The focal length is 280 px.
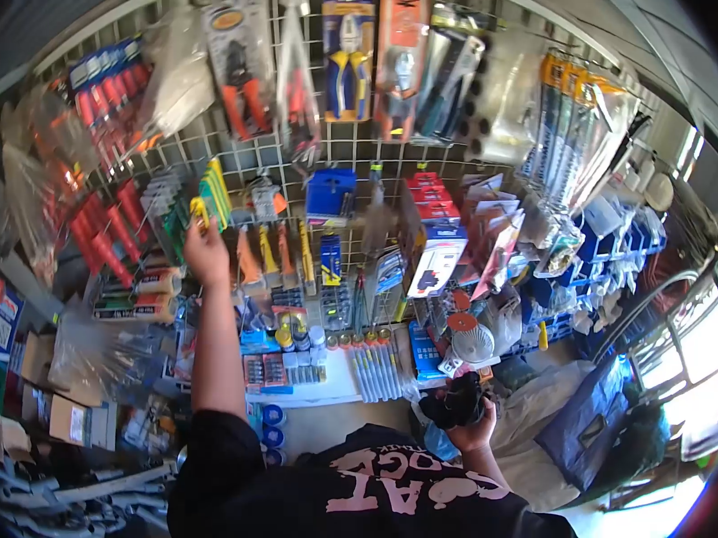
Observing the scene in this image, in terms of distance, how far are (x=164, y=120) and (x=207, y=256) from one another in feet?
0.788

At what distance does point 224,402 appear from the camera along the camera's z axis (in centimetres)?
37.8

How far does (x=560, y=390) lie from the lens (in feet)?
3.568

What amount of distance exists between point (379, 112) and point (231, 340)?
49.3cm

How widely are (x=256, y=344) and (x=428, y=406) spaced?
0.821 m

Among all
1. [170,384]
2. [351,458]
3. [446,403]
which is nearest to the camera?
[351,458]

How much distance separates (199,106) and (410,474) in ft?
2.078

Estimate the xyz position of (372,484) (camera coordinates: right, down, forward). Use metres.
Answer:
(0.020, 0.261, 0.259)

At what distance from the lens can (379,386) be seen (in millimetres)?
1181

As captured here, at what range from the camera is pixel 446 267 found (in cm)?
57.5

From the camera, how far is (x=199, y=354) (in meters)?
0.399

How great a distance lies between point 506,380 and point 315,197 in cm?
147.6

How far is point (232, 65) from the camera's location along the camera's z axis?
29.8 centimetres

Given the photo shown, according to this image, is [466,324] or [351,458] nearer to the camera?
[351,458]

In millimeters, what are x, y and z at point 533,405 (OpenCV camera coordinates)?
(929, 720, 1116)

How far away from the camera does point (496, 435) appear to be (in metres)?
1.154

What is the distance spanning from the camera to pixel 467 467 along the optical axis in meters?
0.435

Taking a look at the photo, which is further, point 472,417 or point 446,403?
point 446,403

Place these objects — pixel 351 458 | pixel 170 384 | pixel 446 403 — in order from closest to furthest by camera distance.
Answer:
1. pixel 351 458
2. pixel 446 403
3. pixel 170 384

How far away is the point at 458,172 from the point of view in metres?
0.645

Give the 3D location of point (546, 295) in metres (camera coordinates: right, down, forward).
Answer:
(0.779, 0.113, 0.953)

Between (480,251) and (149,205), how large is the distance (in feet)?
2.383
